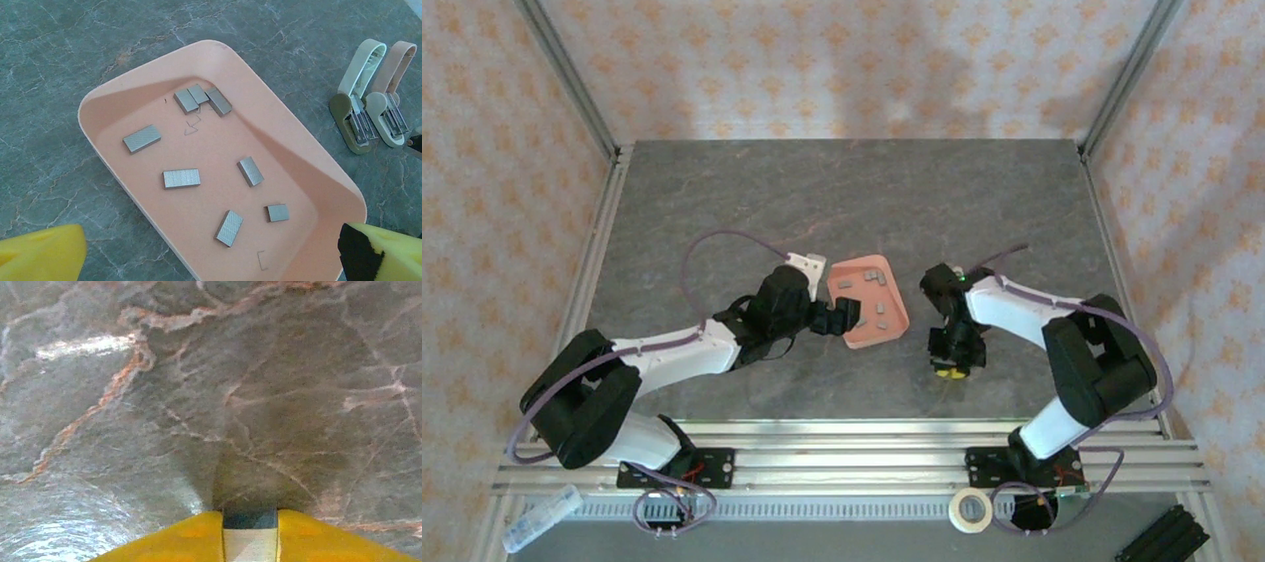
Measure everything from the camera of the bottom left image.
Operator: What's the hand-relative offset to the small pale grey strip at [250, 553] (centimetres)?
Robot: 0.1 centimeters to the left, 0.2 centimeters down and 0.6 centimeters back
